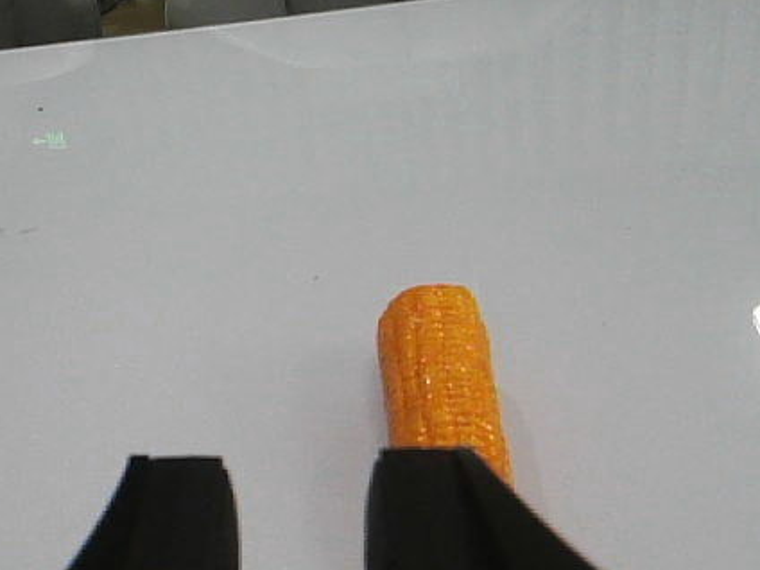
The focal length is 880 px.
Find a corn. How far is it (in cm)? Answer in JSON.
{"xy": [436, 361], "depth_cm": 31.6}
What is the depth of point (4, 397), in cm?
40.6
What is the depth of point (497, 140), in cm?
55.8
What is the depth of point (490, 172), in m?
0.52
